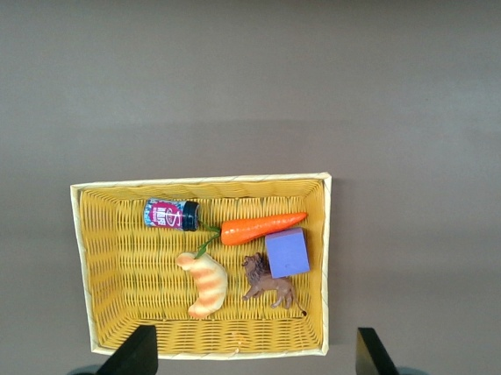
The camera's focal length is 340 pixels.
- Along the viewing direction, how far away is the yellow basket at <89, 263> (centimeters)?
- 53.4 centimeters
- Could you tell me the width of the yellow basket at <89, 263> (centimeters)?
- 38.3 centimeters
